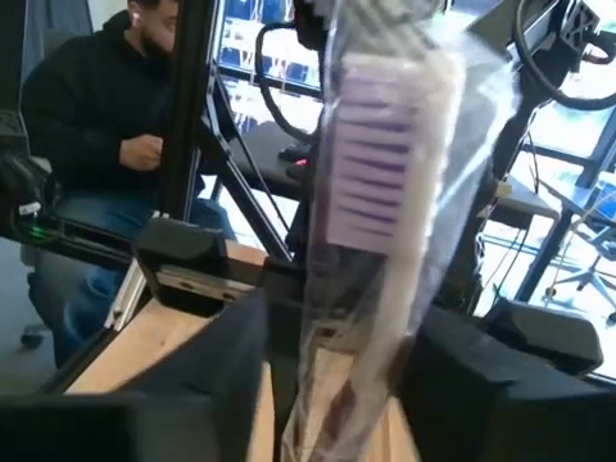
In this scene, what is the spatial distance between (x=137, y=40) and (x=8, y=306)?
1152mm

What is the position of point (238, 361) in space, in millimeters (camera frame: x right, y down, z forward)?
(-12, 22, 71)

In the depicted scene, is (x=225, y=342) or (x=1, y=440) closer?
(x=1, y=440)

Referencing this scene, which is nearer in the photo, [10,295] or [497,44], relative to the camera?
[497,44]

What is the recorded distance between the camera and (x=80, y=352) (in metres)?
0.419

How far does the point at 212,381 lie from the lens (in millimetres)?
60

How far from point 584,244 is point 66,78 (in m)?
3.178

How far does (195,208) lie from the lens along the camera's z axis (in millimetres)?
522

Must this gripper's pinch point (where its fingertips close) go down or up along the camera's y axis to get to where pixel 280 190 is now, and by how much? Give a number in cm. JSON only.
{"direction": "up", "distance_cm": 10.8}

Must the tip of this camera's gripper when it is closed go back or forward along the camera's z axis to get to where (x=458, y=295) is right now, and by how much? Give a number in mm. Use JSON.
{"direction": "forward", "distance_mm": 379}

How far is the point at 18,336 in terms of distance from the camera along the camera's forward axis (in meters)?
1.393

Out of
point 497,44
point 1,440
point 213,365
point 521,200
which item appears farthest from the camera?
point 521,200

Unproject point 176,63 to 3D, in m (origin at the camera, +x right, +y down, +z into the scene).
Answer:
(-0.142, -0.180, 0.440)

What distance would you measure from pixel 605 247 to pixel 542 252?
0.688 m

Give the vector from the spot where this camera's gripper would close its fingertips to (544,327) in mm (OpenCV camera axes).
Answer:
(79, 16, 42)

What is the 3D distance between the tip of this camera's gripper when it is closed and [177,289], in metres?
0.108

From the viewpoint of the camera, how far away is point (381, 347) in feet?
0.261

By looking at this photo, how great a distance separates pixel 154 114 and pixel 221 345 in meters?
1.111

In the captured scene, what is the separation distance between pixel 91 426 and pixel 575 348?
0.160 m

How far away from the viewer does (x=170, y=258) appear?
17.1cm

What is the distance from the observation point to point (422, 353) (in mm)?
80

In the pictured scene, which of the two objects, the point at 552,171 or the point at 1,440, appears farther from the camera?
the point at 552,171

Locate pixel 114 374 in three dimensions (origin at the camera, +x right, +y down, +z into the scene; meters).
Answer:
(-0.193, 0.143, 0.405)

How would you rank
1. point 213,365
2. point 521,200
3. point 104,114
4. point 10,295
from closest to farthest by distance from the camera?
1. point 213,365
2. point 521,200
3. point 104,114
4. point 10,295

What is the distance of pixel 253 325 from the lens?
0.274 feet

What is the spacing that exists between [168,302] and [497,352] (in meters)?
0.164

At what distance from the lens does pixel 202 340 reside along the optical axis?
7.3 centimetres
